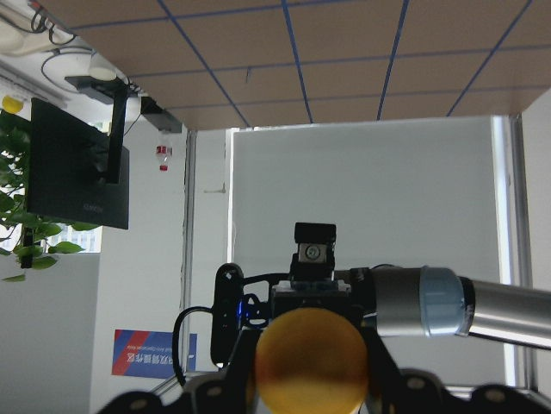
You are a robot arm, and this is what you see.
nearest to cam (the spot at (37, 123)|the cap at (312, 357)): cap at (312, 357)
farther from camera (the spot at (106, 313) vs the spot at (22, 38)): spot at (106, 313)
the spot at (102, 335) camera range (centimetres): 266.7
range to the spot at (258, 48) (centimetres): 96.1
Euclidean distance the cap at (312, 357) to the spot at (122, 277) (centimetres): 278.7
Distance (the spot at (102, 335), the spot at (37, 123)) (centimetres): 197.5
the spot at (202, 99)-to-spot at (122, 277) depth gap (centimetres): 143.6
